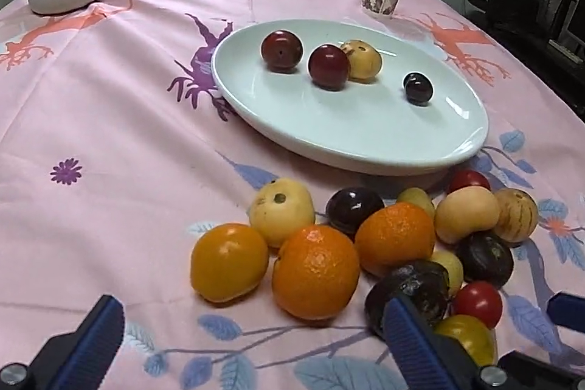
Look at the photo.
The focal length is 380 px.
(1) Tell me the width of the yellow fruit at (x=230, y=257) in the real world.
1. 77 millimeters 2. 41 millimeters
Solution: 2
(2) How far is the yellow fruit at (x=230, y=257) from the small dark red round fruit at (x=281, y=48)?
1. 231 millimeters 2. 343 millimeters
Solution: 1
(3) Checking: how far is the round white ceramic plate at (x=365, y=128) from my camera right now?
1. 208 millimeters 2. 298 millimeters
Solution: 2
